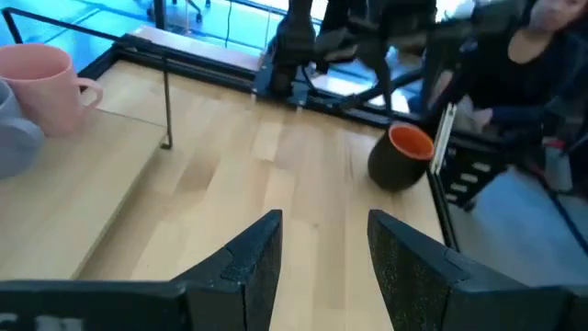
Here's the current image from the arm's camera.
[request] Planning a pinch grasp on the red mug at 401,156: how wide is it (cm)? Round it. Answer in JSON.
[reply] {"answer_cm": 10}
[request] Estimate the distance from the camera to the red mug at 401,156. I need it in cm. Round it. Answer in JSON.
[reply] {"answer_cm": 51}
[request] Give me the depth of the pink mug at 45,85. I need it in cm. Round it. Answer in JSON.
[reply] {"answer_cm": 37}
